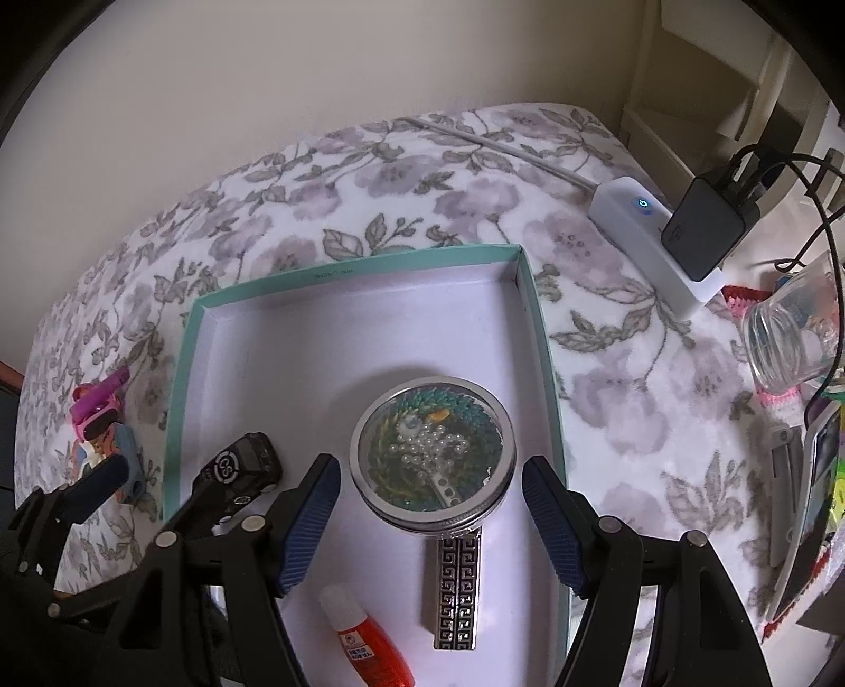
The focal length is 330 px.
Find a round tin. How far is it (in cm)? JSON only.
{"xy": [433, 465], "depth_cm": 11.4}
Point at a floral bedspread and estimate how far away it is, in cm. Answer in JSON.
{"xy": [475, 175], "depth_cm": 23.5}
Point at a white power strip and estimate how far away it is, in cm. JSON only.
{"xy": [647, 238], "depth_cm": 17.0}
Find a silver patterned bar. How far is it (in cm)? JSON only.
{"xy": [456, 591], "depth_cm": 12.9}
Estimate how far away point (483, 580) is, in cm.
14.0
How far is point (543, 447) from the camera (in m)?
0.155
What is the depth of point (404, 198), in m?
0.234
